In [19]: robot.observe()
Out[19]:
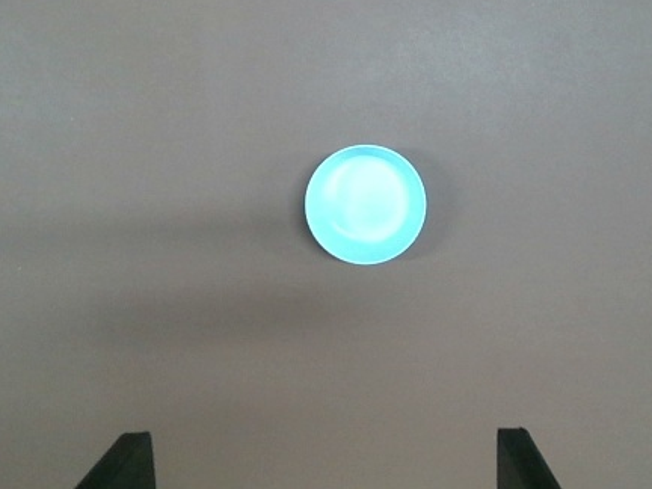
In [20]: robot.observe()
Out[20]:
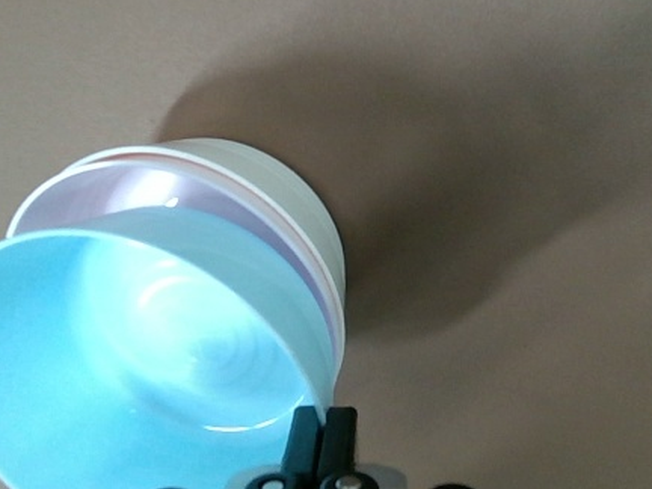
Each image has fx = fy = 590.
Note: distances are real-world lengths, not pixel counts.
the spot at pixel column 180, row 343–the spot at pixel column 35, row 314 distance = 4.4 centimetres
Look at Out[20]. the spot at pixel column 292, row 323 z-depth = 14.7 centimetres
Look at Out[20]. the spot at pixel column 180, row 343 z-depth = 19.8 centimetres
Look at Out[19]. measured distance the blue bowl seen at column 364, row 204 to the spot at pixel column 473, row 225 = 11.8 centimetres
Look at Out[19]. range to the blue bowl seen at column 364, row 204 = 59.7 centimetres
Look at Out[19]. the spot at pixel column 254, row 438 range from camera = 67.3 centimetres
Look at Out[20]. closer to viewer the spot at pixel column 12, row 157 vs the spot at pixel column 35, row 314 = the spot at pixel column 35, row 314
